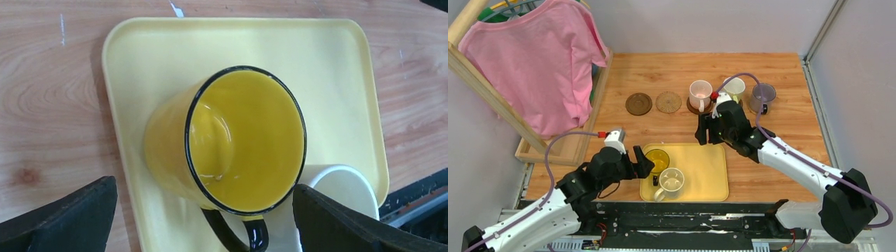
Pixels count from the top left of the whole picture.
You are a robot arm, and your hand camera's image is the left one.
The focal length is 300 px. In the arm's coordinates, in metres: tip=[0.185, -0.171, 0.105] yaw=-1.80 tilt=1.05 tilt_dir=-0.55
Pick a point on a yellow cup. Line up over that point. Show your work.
Yellow cup: at (240, 141)
Spot straight below the gripper: (192, 186)
Offset right in the picture ≈ 0.070 m
Offset up in the picture ≈ 0.036 m
Picture right, in the arm's axes = (cos(yaw), sin(yaw)) = (cos(-1.80), sin(-1.80)) = (-0.227, -0.974)
Picture up, in the arm's axes = (-sin(yaw), cos(yaw)) = (0.974, -0.227)
Move = offset right * picture right + offset up * picture up = 0.070 * (-0.227, -0.974) + 0.036 * (0.974, -0.227) = (0.019, -0.076) m
Goal = tip + move = (0.185, -0.171) + (0.019, -0.076) = (0.204, -0.247) m
Distance to move = sqrt(0.019^2 + (-0.076)^2) = 0.078 m
Already lined up (within 0.02 m)? 0.078 >= 0.02, so no
